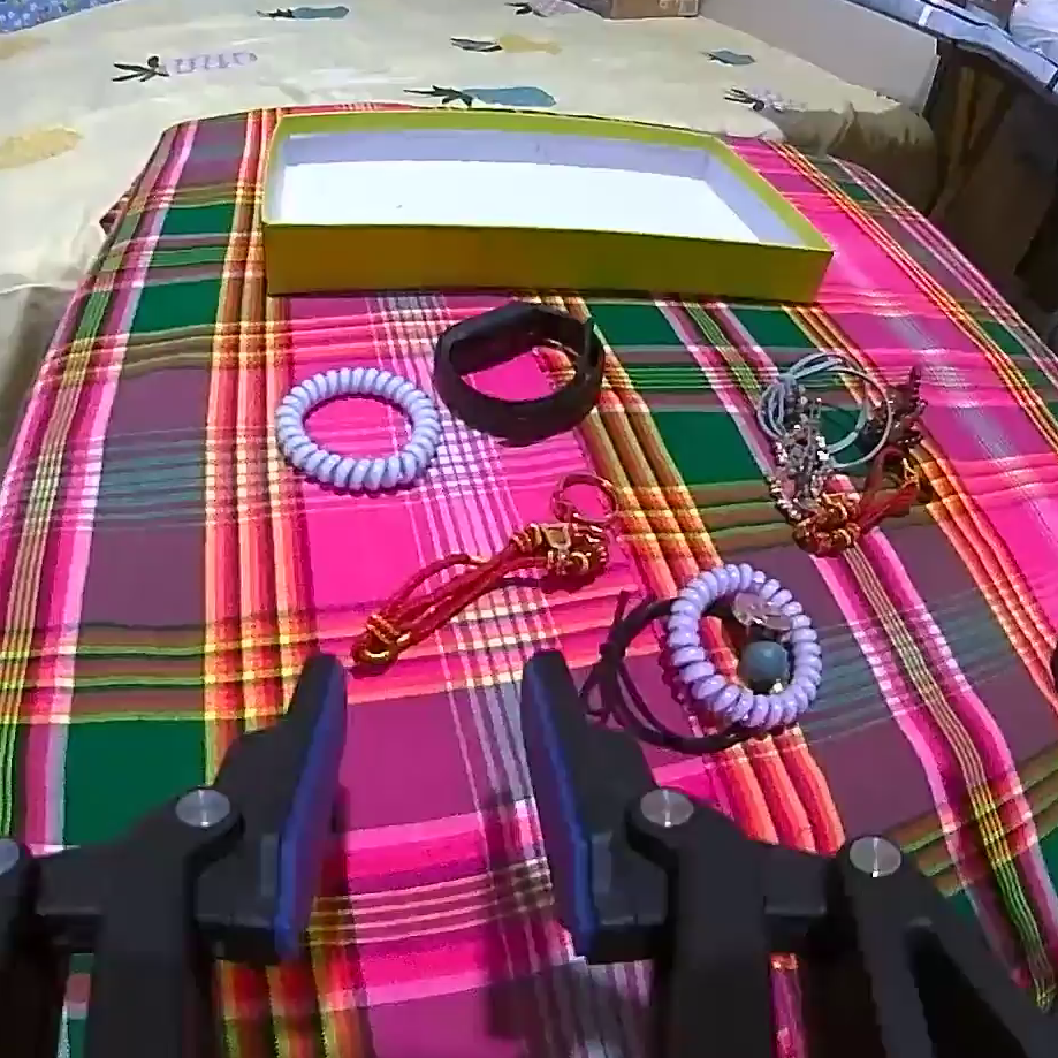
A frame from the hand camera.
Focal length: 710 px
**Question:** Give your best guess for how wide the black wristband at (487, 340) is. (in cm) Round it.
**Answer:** 6 centimetres.

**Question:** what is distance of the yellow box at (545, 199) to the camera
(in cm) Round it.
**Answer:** 37 centimetres.

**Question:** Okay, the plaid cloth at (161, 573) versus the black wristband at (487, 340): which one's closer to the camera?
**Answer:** The plaid cloth.

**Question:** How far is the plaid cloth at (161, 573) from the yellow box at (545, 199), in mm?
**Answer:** 292 millimetres.

